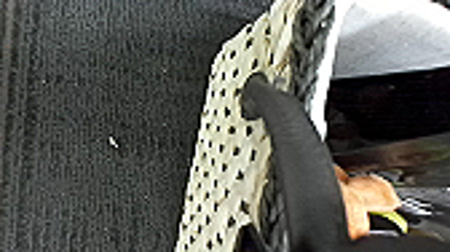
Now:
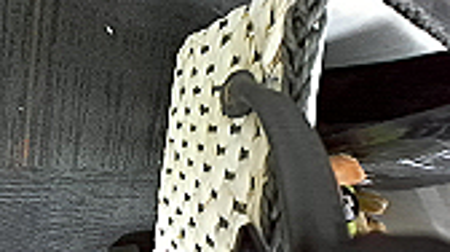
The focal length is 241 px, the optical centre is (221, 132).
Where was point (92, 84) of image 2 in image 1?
[90, 230]
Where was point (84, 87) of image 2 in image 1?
[77, 237]
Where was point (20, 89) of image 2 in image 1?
out of view
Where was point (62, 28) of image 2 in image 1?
[40, 154]
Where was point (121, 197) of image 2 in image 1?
out of view
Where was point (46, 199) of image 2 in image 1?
out of view
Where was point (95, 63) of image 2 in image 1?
[93, 196]
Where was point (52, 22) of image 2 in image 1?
[23, 149]
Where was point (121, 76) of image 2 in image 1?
[136, 207]
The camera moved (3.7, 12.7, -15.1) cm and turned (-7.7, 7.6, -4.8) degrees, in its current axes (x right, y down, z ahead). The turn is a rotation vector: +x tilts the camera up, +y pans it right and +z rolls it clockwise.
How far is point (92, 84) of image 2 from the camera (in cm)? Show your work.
Same point in image 1: (90, 230)
Lens distortion: small
Without the rotation = (90, 230) rotated by (7.7, -7.6, 4.8) degrees = (45, 188)
Disparity in y = 188 − 84 = 104 px
Pixels from centre = 188 − 132 = 56 px
Depth = (focal length × move down − pixels from centre × move ahead) / disparity = (241 × 12.7 − 56 × (-15.1)) / 104 = (3060.7 − (-845.6)) / 104 = 3906.3 / 104 = 37.6 cm
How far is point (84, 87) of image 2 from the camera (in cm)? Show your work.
Same point in image 1: (77, 237)
Lens distortion: small
Without the rotation = (77, 237) rotated by (7.7, -7.6, 4.8) degrees = (30, 194)
Disparity in y = 194 − 87 = 107 px
Pixels from centre = 194 − 132 = 62 px
Depth = (focal length × move down − pixels from centre × move ahead) / disparity = (241 × 12.7 − 62 × (-15.1)) / 107 = (3060.7 − (-936.2)) / 107 = 3996.9 / 107 = 37.4 cm
